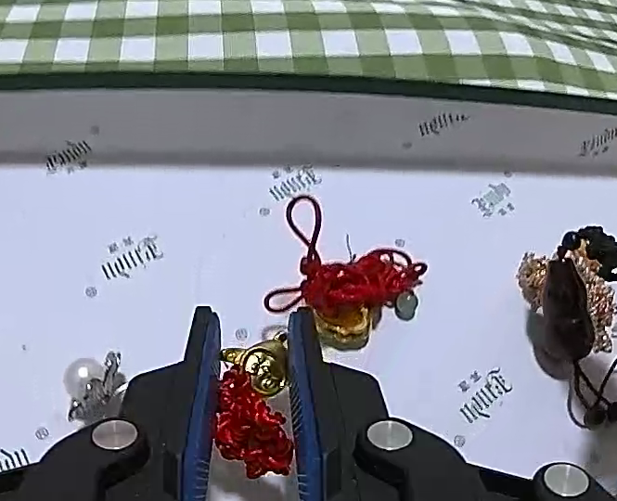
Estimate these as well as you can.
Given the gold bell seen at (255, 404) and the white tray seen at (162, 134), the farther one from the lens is the white tray.
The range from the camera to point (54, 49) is 21.7 cm.
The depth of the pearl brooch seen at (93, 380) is 13.3 cm.
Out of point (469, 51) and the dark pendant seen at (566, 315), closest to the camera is the dark pendant seen at (566, 315).
